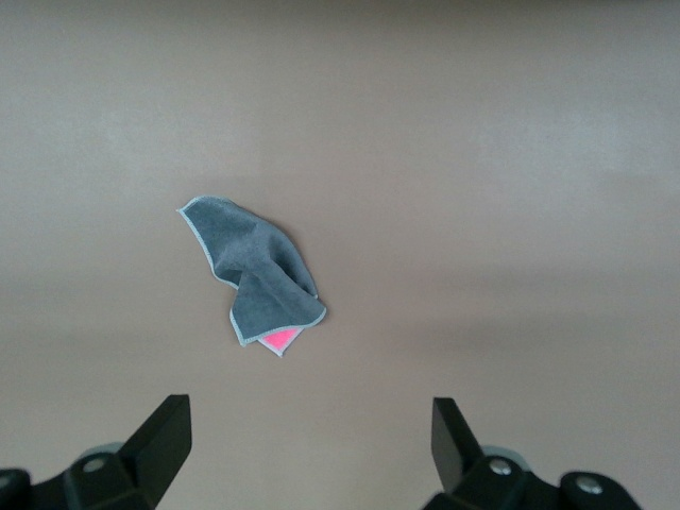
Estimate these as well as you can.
Give me the width of the towel, please. Report lengths in metres. Digits only.
0.109
Quick question, how long is the towel? Report lengths in metres. Digits only.
0.222
depth from camera for the towel
Report lengths in metres. Digits only.
0.512
